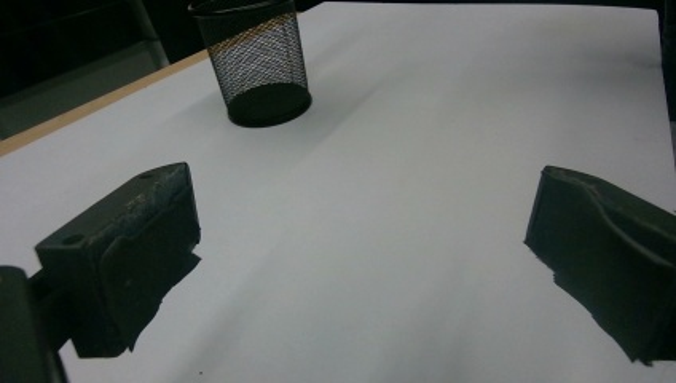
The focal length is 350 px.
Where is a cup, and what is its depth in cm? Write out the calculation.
Pixel: (257, 67)
Opposite edges: (212, 67), (302, 52)
Size in pixels = sqrt((302 - 212)^2 + (67 - 52)^2) = 91 px
True size ≈ 7.8 cm
Distance from the camera = focal length * true size / size in pixels = 350 * 7.8 / 91 = 30.0 cm
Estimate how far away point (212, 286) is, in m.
0.185
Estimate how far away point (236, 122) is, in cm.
32.2
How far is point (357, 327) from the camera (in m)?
0.157
